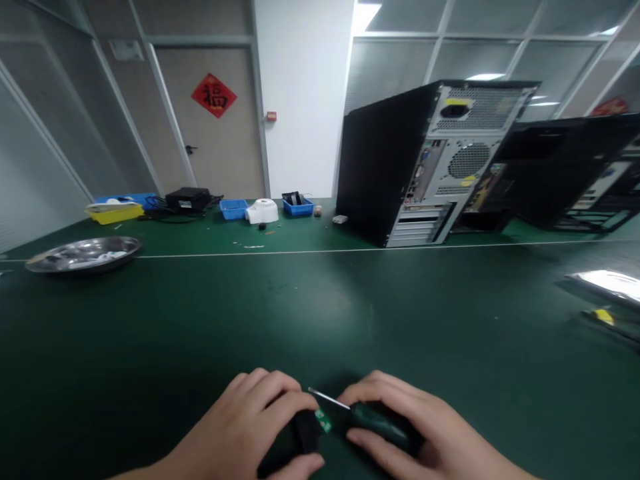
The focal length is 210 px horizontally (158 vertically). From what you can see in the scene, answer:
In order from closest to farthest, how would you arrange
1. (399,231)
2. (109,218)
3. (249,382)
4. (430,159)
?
(249,382), (430,159), (399,231), (109,218)

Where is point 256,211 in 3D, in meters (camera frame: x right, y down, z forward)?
(-0.216, -0.130, 0.692)

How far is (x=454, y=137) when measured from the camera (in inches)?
16.64

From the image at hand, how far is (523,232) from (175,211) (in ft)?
3.941

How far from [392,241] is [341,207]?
352 millimetres

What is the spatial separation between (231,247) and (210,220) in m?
0.278

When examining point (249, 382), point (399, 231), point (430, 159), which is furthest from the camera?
point (399, 231)

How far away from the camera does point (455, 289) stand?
414mm

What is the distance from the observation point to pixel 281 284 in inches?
15.98

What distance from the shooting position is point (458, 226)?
712mm

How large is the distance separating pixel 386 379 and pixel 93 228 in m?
0.958

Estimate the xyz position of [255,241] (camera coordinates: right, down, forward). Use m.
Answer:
(-0.184, 0.005, 0.578)

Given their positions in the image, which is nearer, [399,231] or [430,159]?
[430,159]

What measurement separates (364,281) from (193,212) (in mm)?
722

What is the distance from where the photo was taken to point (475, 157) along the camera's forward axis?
1.513 feet

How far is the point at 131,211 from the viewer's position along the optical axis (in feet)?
2.244

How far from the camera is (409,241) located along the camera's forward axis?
58.3cm

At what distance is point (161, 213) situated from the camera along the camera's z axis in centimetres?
73.1

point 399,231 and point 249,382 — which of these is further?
point 399,231

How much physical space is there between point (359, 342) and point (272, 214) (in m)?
0.569

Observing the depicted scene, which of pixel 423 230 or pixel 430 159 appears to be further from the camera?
pixel 423 230

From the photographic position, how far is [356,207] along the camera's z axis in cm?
79.9

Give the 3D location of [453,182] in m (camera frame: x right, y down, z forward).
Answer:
(0.280, -0.162, 0.490)
